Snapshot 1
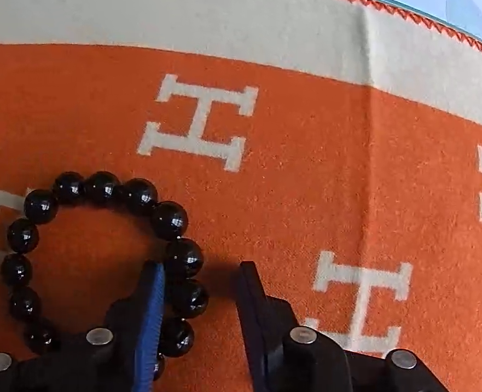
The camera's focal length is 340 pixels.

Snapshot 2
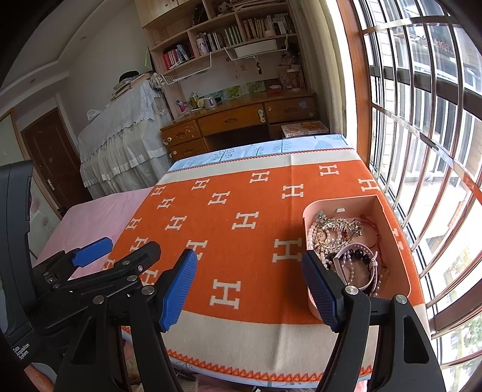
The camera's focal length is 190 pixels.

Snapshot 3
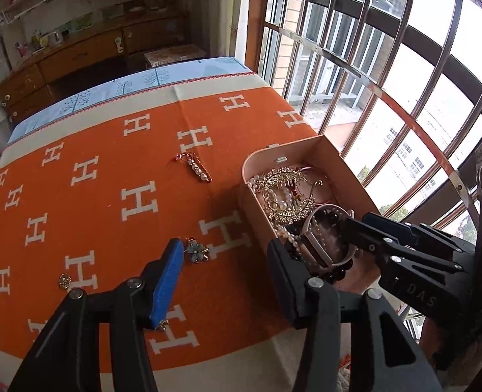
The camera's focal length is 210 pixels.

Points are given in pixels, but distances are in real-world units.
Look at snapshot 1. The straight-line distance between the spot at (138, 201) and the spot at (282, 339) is 3.0 inches.
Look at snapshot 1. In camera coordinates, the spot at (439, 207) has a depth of 5.6 inches.
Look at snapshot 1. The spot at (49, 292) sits 4.8 inches from the camera.
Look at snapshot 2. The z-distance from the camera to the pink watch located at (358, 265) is 8.8 inches.
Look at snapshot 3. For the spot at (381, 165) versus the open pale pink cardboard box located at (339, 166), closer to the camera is the open pale pink cardboard box located at (339, 166).
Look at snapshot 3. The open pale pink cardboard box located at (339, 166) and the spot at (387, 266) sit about 6.5 inches from each other.
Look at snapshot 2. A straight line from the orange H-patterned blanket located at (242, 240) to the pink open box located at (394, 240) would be 9.8 inches long.
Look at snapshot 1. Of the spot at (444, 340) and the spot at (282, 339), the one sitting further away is the spot at (444, 340).
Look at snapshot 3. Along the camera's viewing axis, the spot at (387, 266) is 3.7 inches out.
